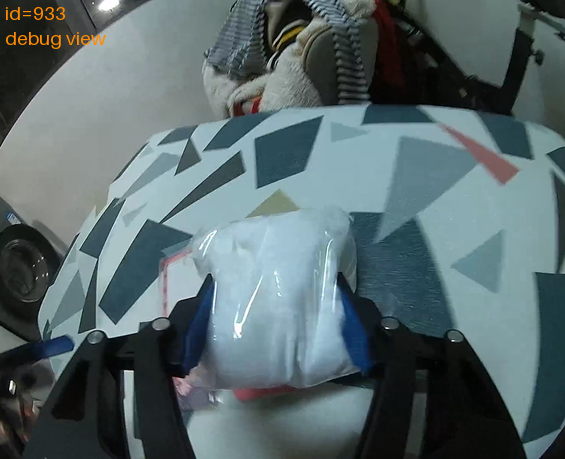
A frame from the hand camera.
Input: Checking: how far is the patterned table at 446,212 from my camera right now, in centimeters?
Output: Depth: 16.9 cm.
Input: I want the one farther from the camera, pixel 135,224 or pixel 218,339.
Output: The farther one is pixel 135,224.
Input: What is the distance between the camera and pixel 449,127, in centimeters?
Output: 23.0 cm.
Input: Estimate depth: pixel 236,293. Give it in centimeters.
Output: Approximately 10.4 cm.
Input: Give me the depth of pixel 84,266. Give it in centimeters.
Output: The depth is 29.7 cm.
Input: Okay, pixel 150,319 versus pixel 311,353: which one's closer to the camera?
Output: The nearer one is pixel 311,353.
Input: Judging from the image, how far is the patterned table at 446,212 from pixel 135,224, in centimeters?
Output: Roughly 39.3 cm.
